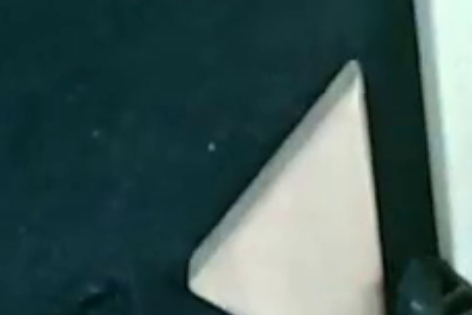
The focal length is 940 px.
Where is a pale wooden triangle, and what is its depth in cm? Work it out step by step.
Location: (288, 264)
Endpoints: (196, 251), (377, 233)
Span in the image = √((377 - 196)² + (251 - 233)²) = 182 px
Physical span ≈ 2.4 cm
Distance = focal length × physical span / span in the image = 940 × 2.4 / 182 = 12.4 cm
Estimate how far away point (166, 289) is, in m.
0.13
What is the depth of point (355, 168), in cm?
12.0
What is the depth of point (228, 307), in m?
0.13
